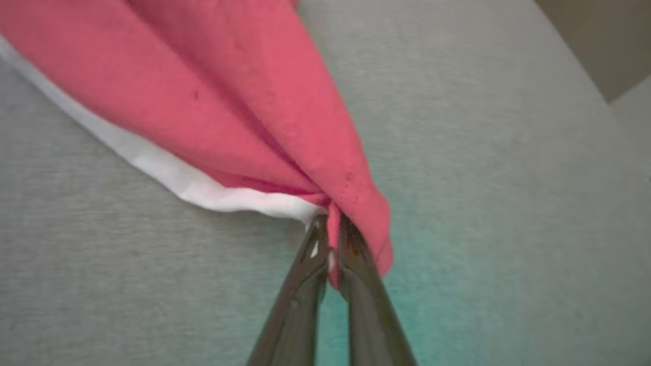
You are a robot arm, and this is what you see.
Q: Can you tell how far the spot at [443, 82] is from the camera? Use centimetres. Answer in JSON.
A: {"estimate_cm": 19.2}
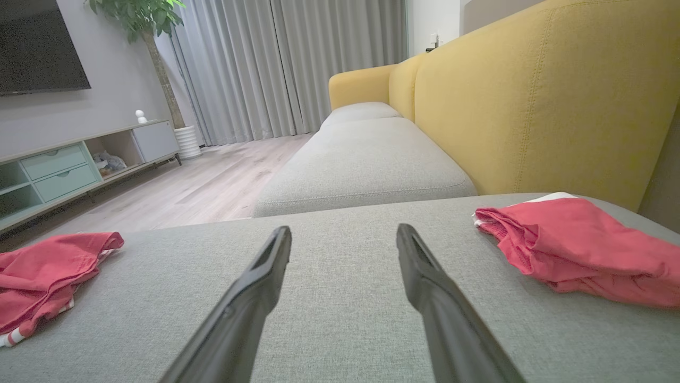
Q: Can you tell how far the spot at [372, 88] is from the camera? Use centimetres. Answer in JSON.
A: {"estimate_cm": 256.8}
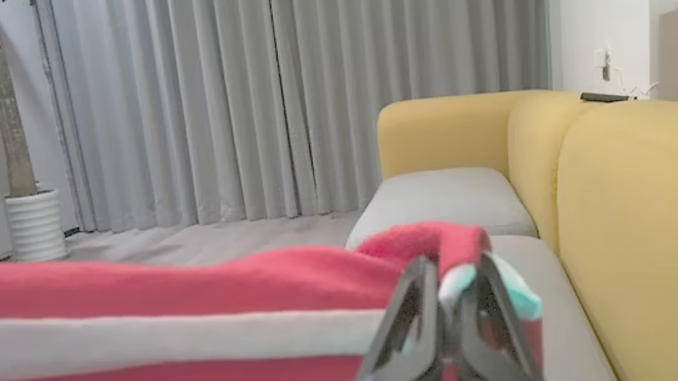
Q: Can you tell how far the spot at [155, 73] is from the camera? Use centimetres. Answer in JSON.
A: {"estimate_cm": 383.4}
